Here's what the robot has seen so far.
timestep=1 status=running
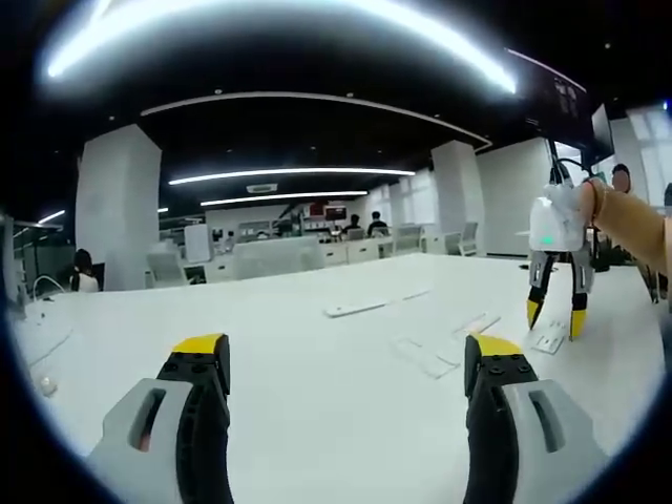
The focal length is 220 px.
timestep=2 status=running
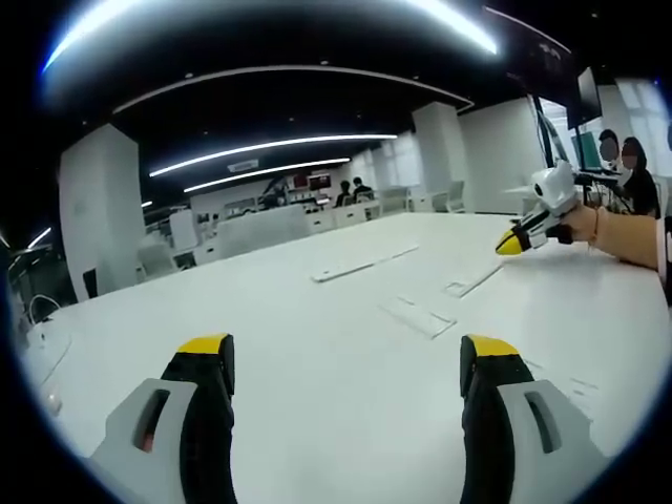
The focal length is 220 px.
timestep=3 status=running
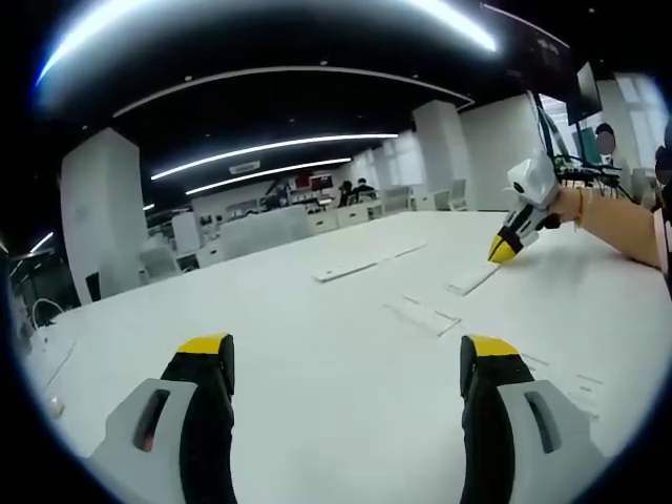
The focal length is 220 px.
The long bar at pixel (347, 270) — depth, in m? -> 0.47
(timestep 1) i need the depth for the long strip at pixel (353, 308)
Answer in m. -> 0.57
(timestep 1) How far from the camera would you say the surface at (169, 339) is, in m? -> 0.36
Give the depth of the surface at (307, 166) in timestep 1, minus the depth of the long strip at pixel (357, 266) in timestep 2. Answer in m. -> 4.03
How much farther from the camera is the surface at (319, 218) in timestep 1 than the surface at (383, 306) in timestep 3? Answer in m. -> 4.68
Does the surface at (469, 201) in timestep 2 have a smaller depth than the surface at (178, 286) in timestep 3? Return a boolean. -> False
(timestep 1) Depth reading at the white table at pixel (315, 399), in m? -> 0.21
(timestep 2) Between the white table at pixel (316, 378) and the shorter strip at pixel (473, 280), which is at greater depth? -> shorter strip
